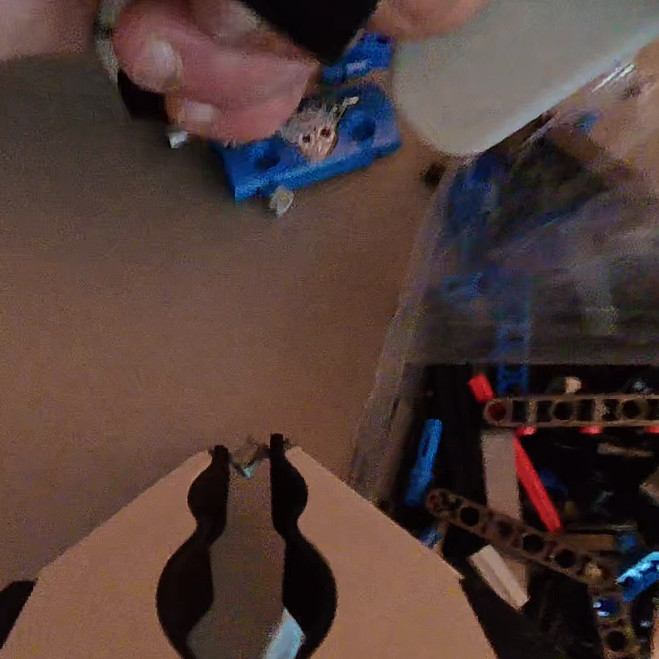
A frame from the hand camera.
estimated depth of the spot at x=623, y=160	17.2 cm
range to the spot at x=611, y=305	17.4 cm
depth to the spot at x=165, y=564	8.8 cm
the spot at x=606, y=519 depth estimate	17.2 cm
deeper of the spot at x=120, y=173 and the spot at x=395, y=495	the spot at x=120, y=173
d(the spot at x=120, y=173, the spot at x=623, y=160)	14.2 cm
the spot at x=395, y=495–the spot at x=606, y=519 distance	5.3 cm
